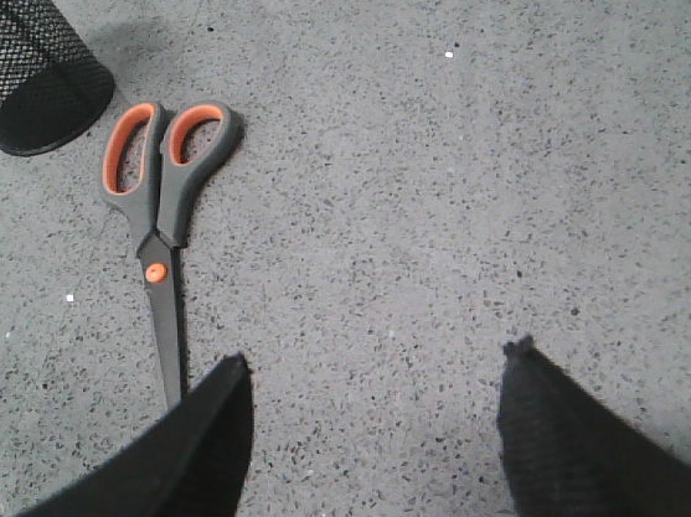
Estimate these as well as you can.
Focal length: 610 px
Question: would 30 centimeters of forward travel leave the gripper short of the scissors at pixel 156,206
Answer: No.

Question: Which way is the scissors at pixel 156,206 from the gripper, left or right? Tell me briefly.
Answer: The scissors at pixel 156,206? left.

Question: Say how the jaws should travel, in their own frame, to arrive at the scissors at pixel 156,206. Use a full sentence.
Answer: It's 11.3 centimeters to the left, 2.8 centimeters down and 20.3 centimeters forward in the gripper's frame.

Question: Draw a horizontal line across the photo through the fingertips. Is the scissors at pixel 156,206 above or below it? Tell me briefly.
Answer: The scissors at pixel 156,206 appears above the fingertips in the photo.

